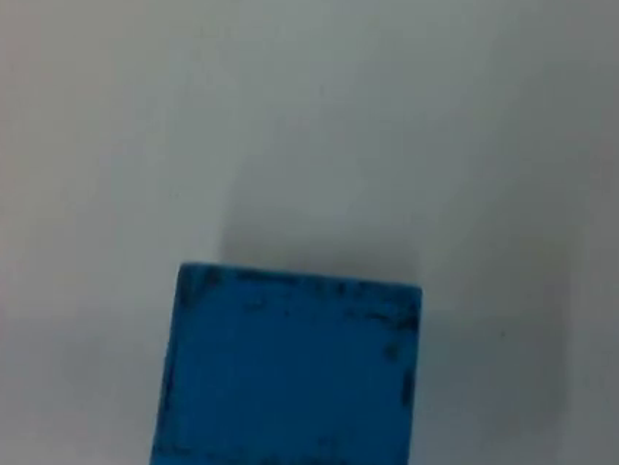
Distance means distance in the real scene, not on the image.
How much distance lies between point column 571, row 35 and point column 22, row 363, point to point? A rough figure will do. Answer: 0.17 meters.
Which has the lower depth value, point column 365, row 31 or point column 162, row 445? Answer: Point column 162, row 445.
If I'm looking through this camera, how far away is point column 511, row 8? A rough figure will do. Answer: 0.24 meters.
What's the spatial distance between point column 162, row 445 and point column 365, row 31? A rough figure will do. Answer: 0.12 meters.
